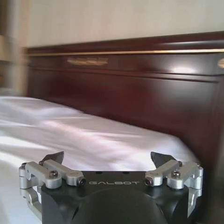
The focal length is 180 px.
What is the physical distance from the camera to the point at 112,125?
3.274ft

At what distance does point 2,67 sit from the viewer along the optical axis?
2.28 meters

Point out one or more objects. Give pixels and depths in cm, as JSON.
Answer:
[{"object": "dark headboard", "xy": [138, 93], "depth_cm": 114.8}]

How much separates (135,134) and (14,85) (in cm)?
197.2

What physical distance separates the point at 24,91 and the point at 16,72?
15.96 inches

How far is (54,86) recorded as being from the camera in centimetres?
166.9

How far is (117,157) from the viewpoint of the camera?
698mm

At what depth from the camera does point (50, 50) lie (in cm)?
164.1

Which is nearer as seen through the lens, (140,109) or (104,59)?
(140,109)

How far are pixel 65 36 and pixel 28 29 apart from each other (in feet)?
2.29

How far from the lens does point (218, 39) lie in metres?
0.85

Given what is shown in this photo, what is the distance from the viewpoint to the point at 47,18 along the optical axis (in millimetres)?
1764

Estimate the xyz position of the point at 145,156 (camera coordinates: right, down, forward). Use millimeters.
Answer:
(119, 161, 668)

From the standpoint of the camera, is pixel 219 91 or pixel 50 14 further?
pixel 50 14

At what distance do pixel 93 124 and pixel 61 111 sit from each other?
496 millimetres

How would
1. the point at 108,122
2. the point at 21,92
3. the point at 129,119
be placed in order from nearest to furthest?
the point at 108,122 < the point at 129,119 < the point at 21,92

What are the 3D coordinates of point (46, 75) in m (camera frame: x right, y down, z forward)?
(-0.644, -0.353, 1.739)

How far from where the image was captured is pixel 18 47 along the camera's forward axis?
2141mm
